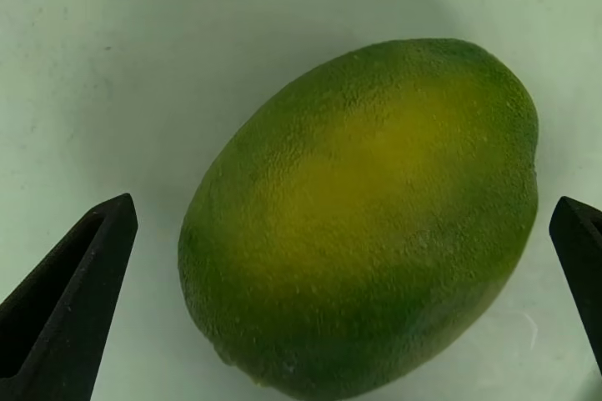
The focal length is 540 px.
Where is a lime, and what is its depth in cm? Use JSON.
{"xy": [359, 218], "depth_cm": 9.3}
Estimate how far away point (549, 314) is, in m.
0.16
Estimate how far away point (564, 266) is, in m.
0.11
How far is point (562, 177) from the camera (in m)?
0.15
